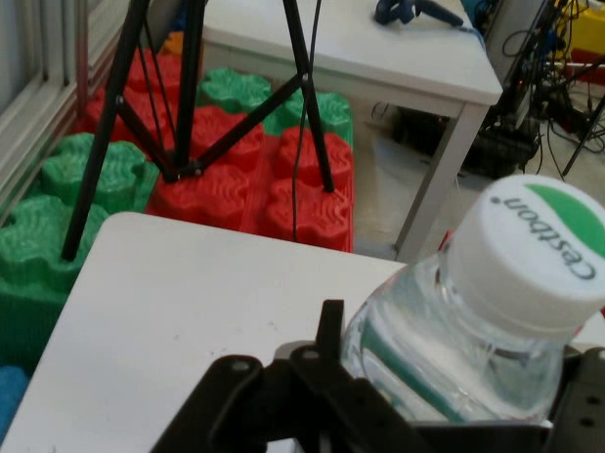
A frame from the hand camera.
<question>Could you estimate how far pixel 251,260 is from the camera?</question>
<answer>0.65 meters</answer>
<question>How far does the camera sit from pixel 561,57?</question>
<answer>2.67 meters</answer>
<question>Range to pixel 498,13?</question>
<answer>1.82 meters</answer>
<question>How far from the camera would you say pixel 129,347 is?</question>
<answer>0.54 meters</answer>
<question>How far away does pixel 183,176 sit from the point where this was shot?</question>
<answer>0.81 meters</answer>
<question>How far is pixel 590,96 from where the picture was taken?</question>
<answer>2.57 meters</answer>
